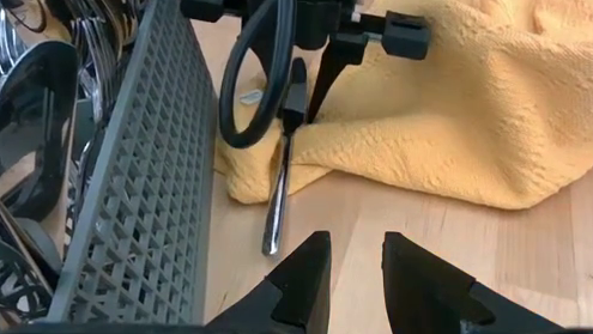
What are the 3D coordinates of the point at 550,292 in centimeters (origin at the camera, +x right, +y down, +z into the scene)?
(15.3, 7.6, 22.3)

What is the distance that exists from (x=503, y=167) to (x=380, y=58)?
0.141 metres

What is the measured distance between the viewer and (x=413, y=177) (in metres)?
0.283

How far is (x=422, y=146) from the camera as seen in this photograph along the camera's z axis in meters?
0.293

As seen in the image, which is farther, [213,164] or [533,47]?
[213,164]

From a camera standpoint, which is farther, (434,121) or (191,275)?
(434,121)

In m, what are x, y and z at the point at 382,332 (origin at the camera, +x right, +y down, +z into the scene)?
(0.051, 0.097, 0.221)

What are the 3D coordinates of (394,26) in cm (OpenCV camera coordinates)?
(6.8, -9.7, 26.9)

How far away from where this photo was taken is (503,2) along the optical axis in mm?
381

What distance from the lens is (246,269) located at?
259mm

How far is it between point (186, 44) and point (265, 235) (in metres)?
0.149

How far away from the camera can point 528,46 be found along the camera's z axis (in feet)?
0.754

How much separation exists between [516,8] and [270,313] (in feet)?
1.387

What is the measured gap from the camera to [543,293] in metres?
0.223

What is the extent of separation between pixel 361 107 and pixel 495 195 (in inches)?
4.85

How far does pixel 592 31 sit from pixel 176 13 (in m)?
0.353

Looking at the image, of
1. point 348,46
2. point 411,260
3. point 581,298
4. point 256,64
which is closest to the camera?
point 411,260

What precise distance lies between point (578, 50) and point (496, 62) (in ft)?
0.141

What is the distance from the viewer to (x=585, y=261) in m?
0.232

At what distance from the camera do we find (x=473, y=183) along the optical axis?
0.265m

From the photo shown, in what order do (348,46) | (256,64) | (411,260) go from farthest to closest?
(256,64) → (348,46) → (411,260)

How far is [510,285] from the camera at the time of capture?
229 mm

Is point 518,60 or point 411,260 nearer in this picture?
point 411,260
